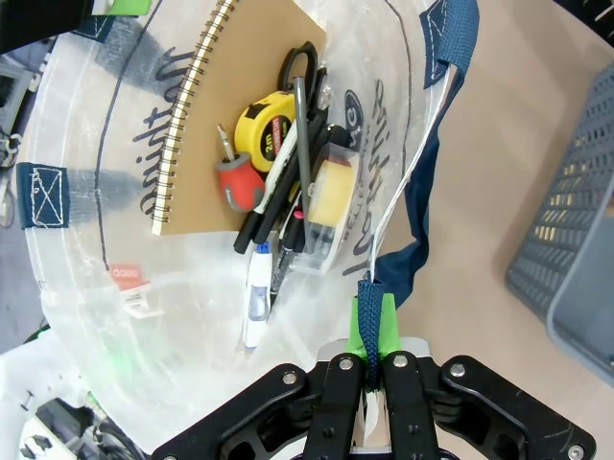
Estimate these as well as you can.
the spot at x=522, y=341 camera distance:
311mm
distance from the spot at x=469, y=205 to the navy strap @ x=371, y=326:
253mm
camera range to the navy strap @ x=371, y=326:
123mm
